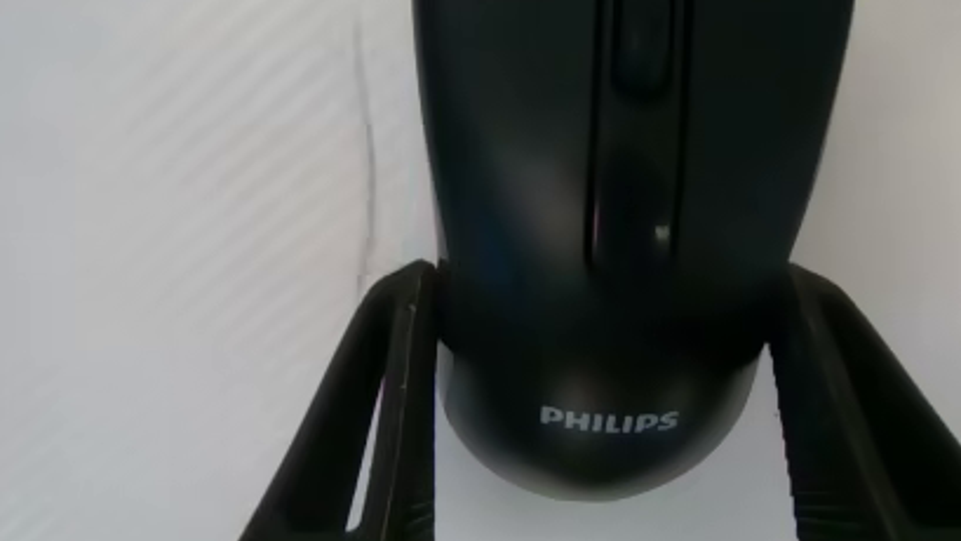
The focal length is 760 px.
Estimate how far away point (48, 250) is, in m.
0.163
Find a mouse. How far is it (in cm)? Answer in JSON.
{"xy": [614, 111], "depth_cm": 9.5}
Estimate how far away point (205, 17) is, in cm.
14.7
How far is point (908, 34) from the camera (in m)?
0.157
